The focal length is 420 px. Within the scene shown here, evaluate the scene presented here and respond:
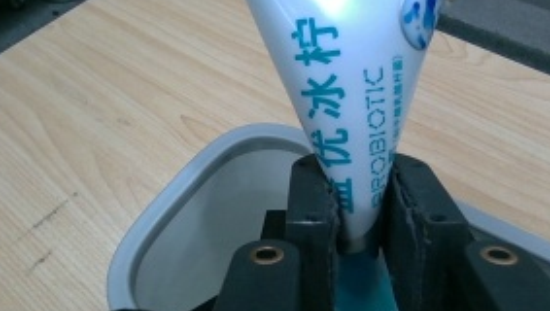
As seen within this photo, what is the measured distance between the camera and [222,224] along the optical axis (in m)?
0.15

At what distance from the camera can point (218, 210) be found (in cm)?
15.0

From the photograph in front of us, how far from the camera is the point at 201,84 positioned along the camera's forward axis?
12.26 inches

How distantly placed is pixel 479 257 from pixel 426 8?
0.04 meters

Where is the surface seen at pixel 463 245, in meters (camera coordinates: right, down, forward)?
(0.032, 0.016, 0.069)

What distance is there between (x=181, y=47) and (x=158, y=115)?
2.71 inches

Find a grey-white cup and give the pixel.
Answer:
(201, 210)

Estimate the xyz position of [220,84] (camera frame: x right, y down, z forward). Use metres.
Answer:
(-0.038, -0.051, 0.310)

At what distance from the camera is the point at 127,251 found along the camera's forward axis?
0.12 metres

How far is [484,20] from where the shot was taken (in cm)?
121.3

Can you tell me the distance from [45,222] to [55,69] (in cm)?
13.1

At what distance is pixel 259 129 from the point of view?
14.0 cm

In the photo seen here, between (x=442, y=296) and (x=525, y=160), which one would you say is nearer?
(x=442, y=296)

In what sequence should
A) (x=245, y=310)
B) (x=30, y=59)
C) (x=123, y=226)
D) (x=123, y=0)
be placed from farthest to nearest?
(x=123, y=0), (x=30, y=59), (x=123, y=226), (x=245, y=310)

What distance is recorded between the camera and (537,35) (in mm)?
1161

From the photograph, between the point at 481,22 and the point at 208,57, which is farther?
the point at 481,22

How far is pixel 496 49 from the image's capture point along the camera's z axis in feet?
3.74
